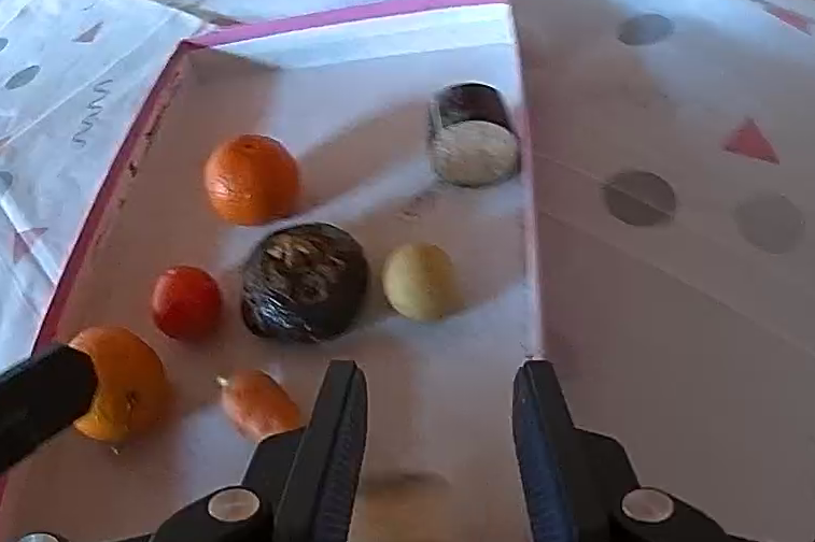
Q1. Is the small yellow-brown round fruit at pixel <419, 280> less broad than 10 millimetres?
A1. no

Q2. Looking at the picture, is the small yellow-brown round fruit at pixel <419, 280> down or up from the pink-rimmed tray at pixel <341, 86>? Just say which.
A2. down

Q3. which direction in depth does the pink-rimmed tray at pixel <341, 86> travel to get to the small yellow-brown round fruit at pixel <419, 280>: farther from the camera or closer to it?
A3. closer

